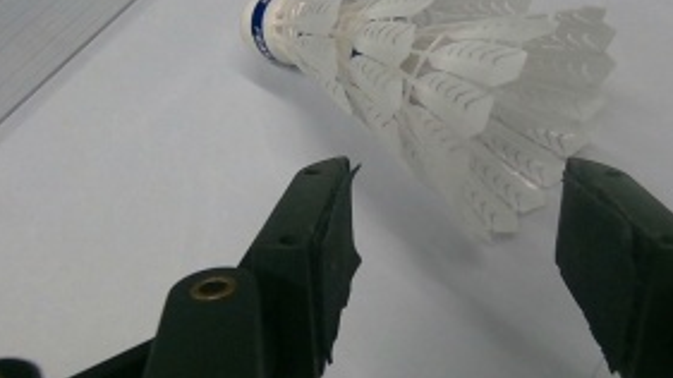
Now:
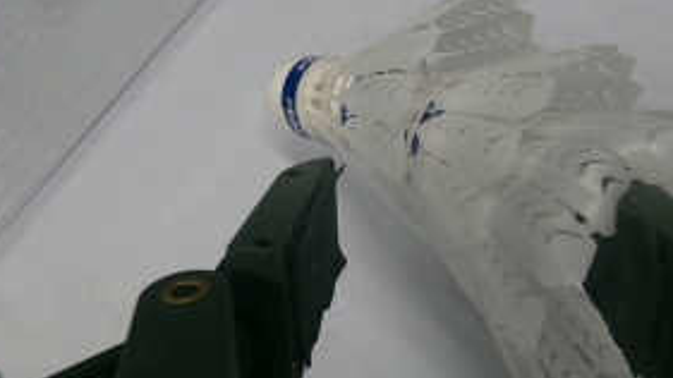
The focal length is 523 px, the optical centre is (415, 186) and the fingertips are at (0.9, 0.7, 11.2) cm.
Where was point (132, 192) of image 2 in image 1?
[113, 100]
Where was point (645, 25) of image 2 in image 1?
out of view
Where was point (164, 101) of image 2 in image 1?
[146, 32]
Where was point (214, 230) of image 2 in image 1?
[185, 126]
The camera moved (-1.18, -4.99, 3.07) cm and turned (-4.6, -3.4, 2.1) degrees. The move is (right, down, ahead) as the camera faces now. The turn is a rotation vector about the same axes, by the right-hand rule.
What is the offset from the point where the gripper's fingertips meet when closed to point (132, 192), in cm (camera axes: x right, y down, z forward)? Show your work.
Same point in image 1: (113, 100)
Lens distortion: small
Without the rotation = (113, 100) rotated by (4.6, 3.4, -2.1) degrees = (145, 70)
Parallax in y = 70 - 192 = -122 px
Pixels from centre = 70 - 186 = -116 px
Depth = (focal length · move down - pixels from centre · move ahead) / parallax = (523 · (-4.99) - (-116) · 3.07) / (-122) = (-2609.77 - (-356.12)) / (-122) = -2253.65 / (-122) = 18.5 cm
Right of the camera = (x - centre x) · depth / focal length = (132 - 415) · 18.5 / 523 = -10.0 cm
Down from the camera = (y - centre y) · depth / focal length = (192 - 186) · 18.5 / 523 = 0.2 cm
Offset = (right, down, depth) - fingertips = (-10.0, 0.2, 18.5) - (0.9, 0.7, 11.2) = (-10.9, -0.5, 7.3) cm
Between the fingers? no
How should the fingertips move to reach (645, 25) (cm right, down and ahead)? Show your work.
Same point in image 1: out of view, so can't triangulate
Estimated depth ≈ 16.0 cm
Right of the camera = (x - centre x) · depth / focal length = (645 - 415) · 16.0 / 523 = 7.0 cm
Down from the camera = (y - centre y) · depth / focal length = (25 - 186) · 16.0 / 523 = -4.9 cm
Offset = (right, down, depth) - fingertips = (7.0, -4.9, 16.0) - (0.9, 0.7, 11.2) = (6.1, -5.6, 4.8) cm
Between the fingers? no
